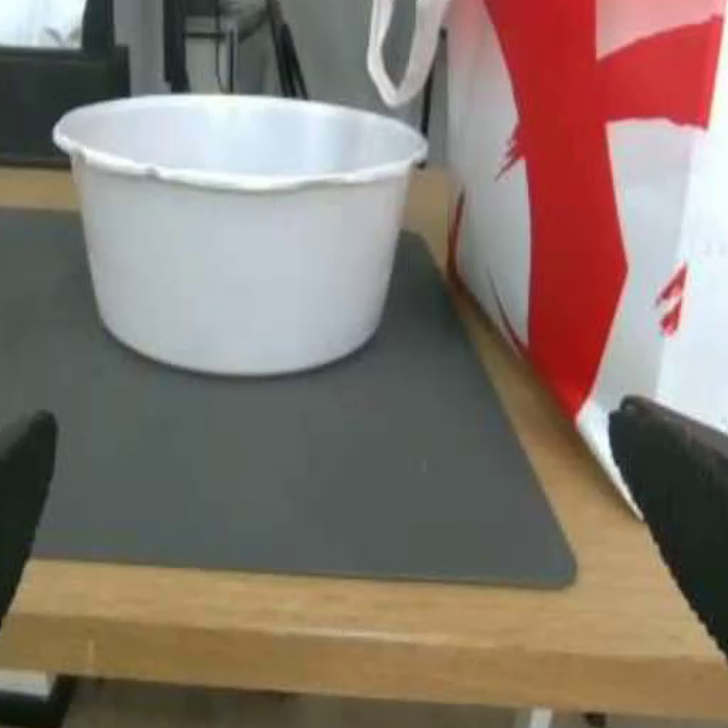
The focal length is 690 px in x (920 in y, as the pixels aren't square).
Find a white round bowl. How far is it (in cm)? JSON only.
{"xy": [242, 225], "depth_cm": 34.8}
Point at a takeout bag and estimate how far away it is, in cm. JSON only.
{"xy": [714, 128], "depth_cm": 26.5}
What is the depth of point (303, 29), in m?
3.197
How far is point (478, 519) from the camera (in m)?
0.301
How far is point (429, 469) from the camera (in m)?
0.330
